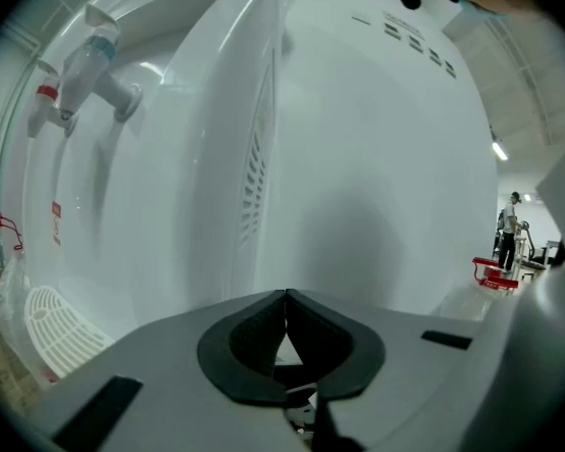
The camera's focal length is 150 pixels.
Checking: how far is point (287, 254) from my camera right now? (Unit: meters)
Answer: 0.331
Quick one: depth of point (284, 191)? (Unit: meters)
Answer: 0.318
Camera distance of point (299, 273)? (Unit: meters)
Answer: 0.336
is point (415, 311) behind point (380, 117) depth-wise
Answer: yes
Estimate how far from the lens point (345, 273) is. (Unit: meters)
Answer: 0.341
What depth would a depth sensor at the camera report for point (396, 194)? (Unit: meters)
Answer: 0.333
